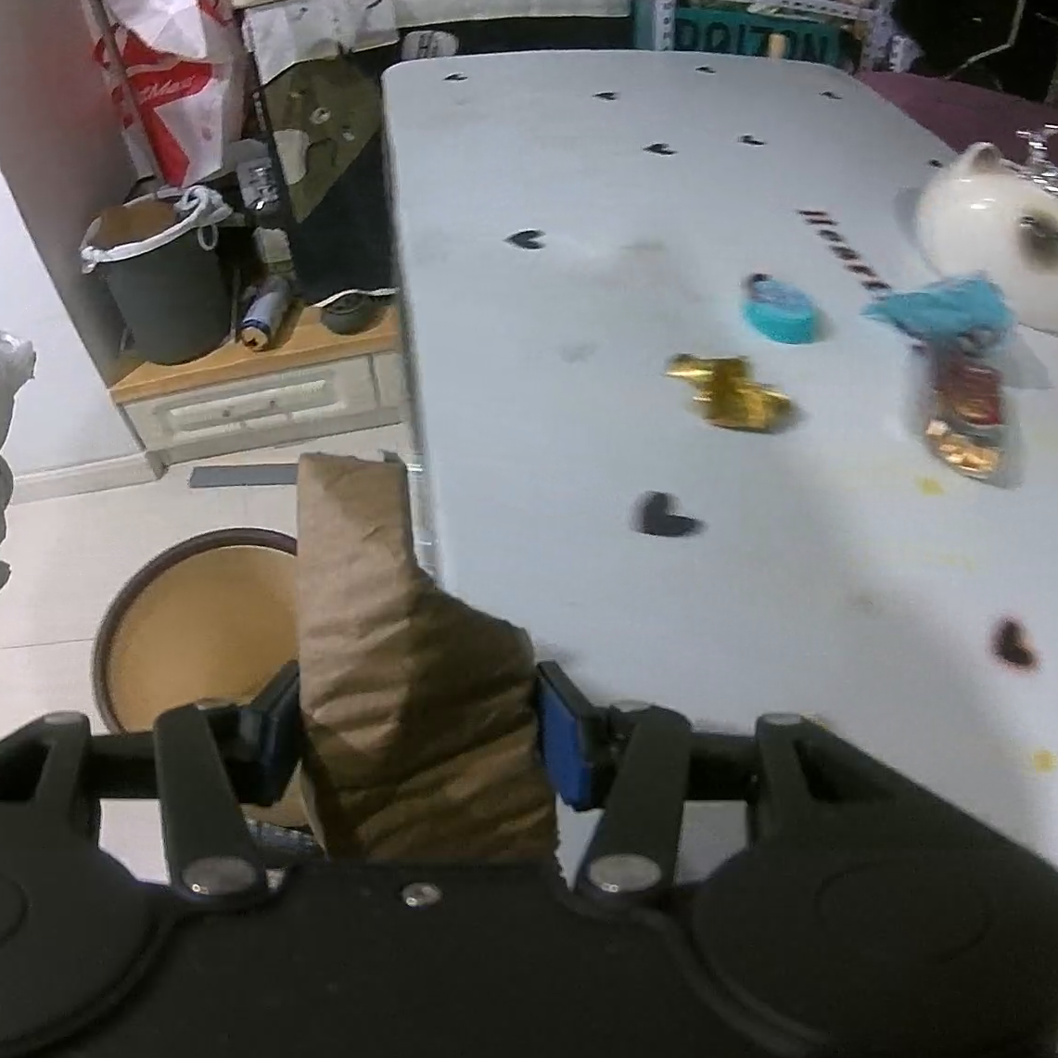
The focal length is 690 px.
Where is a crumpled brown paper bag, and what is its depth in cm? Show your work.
Location: (404, 652)
Endpoints: (300, 666), (534, 650)
Span in the image = √((534 − 300)² + (666 − 650)²) = 235 px
Real span ≈ 4.2 cm
Distance = focal length × real span ÷ span in the image = 690 × 4.2 ÷ 235 = 12.3 cm
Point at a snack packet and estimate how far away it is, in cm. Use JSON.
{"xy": [964, 414], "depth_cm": 30.2}
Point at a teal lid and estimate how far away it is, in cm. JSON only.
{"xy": [778, 312], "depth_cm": 37.7}
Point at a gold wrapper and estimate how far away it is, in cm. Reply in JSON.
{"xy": [727, 396], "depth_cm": 33.9}
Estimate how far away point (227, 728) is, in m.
0.10
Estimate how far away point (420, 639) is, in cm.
11.3
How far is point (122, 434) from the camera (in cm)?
130.3
